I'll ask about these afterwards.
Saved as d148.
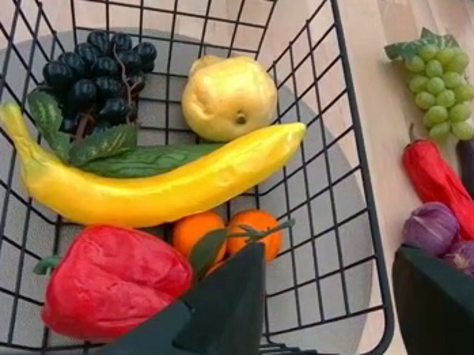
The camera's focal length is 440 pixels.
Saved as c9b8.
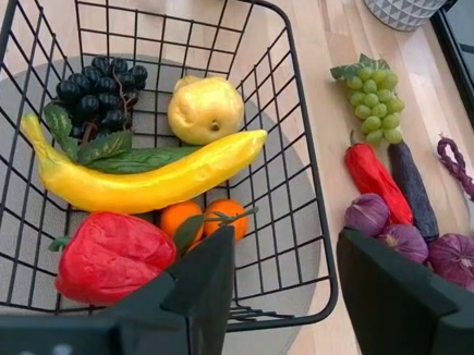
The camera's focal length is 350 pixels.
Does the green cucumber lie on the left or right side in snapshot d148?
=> left
